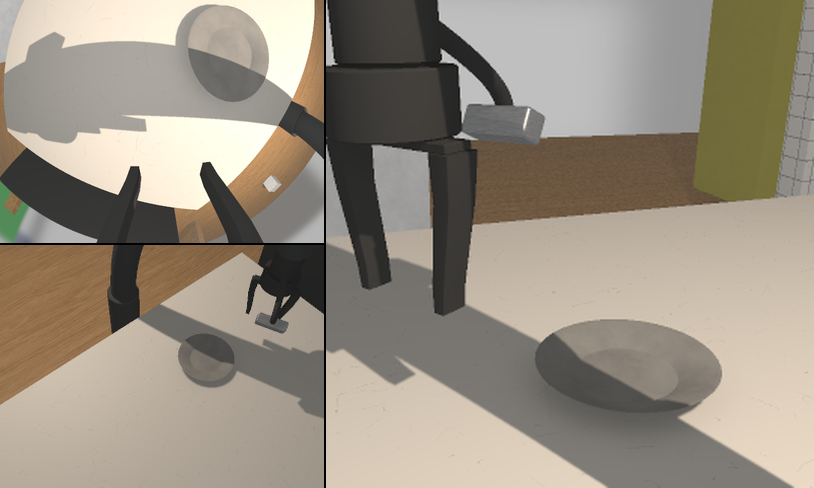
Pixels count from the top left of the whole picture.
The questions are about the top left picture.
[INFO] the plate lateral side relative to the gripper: Right.
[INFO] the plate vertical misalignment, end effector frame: 4.8 inches up.
